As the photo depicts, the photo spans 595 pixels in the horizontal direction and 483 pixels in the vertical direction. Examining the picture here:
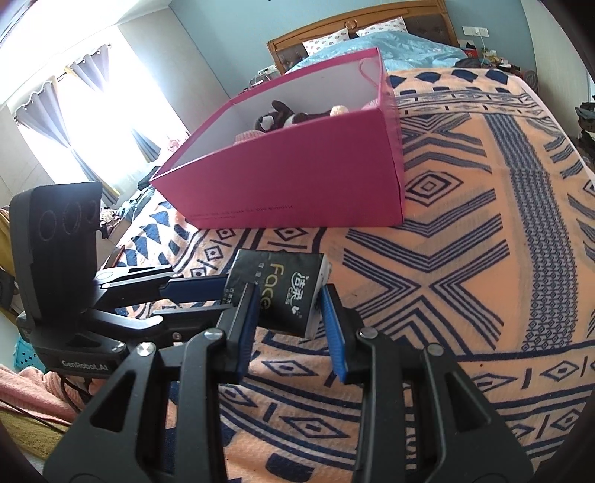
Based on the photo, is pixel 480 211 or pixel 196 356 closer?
pixel 196 356

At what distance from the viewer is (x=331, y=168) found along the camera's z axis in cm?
15.4

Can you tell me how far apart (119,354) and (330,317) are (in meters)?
0.10

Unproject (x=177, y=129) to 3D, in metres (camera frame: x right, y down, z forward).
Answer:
(-1.290, -1.204, 2.240)

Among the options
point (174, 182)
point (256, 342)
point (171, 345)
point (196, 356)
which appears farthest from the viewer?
point (174, 182)

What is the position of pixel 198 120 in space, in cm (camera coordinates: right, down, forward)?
(-105.1, -132.0, 228.6)

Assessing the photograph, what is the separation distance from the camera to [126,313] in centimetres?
27.9

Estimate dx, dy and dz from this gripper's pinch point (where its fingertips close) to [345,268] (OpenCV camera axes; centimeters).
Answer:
(4.5, -0.8, 4.9)

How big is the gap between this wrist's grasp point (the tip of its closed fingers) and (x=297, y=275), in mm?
15

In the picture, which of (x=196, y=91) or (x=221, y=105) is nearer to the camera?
(x=196, y=91)

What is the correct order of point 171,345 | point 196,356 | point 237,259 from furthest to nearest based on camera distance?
point 237,259
point 171,345
point 196,356

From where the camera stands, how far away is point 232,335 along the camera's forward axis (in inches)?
3.06

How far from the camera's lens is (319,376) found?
12.9cm

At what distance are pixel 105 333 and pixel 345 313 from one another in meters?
0.13

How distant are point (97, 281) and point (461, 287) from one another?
27.7 cm

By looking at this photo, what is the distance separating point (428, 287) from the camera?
5.32 inches

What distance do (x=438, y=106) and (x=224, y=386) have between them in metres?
0.43

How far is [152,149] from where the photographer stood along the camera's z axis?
214.3cm

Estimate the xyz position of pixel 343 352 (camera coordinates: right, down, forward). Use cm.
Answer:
(1.9, 4.2, 7.1)

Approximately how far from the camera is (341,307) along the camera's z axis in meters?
0.10

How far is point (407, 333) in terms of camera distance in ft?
0.41

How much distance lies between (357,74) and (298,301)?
326mm

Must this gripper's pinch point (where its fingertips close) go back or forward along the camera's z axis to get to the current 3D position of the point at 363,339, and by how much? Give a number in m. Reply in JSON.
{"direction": "back", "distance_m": 0.056}

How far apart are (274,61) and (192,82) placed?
40.25 inches

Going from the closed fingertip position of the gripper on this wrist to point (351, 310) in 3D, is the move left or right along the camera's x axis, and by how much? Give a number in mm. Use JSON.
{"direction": "right", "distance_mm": 27}

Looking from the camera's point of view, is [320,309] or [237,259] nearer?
[320,309]

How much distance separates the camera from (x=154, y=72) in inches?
67.11
